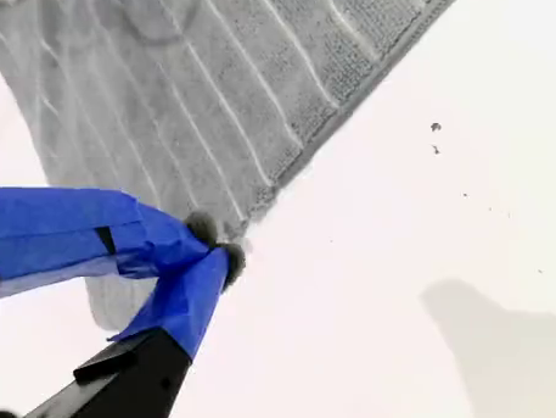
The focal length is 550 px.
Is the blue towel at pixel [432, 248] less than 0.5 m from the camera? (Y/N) not in the image
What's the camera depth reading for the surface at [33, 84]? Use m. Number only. 0.427
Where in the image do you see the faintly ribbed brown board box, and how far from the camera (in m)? not in this picture
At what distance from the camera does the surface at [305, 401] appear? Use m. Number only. 0.256
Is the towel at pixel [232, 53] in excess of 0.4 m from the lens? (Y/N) N
